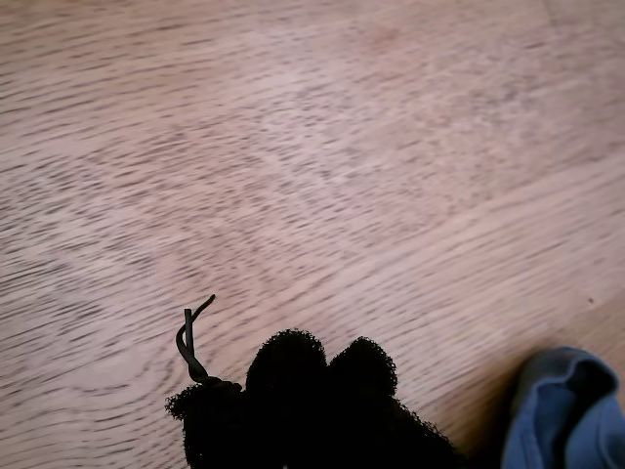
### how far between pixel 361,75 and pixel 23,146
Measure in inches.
It's about 4.9 inches.

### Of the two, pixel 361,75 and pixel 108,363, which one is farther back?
Pixel 361,75 is more distant.

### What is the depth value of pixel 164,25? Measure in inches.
The depth is 4.9 inches.

